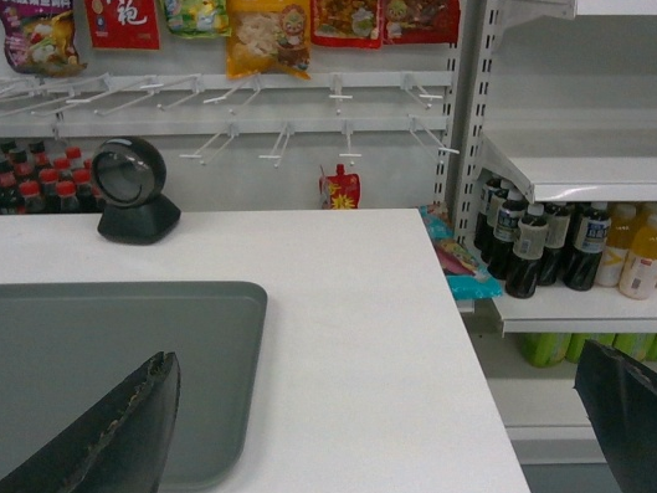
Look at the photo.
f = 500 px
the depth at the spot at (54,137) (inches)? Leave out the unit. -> 43.7
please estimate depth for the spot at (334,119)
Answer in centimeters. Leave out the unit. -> 111.3
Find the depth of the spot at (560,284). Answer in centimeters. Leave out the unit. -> 108.4
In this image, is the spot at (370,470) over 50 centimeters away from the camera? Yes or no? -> No
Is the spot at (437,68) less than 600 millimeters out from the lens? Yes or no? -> No
